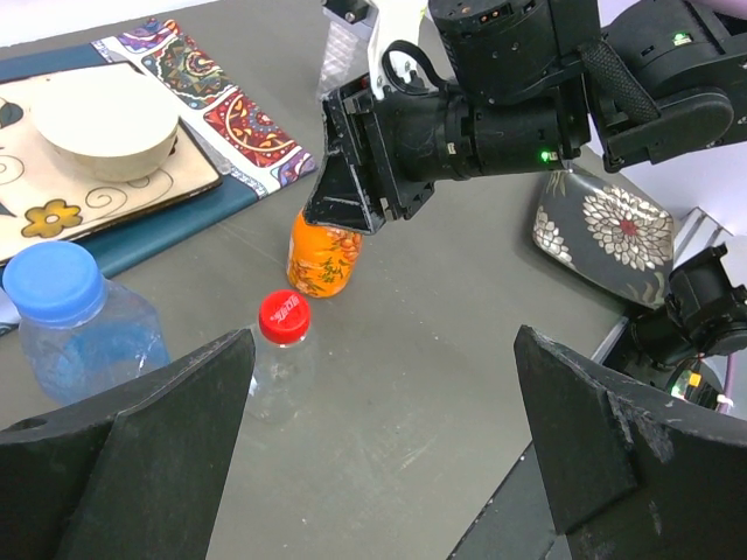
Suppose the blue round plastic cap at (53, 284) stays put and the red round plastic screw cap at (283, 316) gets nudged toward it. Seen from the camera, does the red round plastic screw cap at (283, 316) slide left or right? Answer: left
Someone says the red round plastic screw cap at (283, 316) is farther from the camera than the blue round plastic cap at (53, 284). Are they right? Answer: yes
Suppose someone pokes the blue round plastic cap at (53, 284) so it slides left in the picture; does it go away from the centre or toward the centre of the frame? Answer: away from the centre
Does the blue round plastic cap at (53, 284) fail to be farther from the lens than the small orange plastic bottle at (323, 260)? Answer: yes
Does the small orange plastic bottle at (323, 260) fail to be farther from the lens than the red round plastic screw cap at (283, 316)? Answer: no
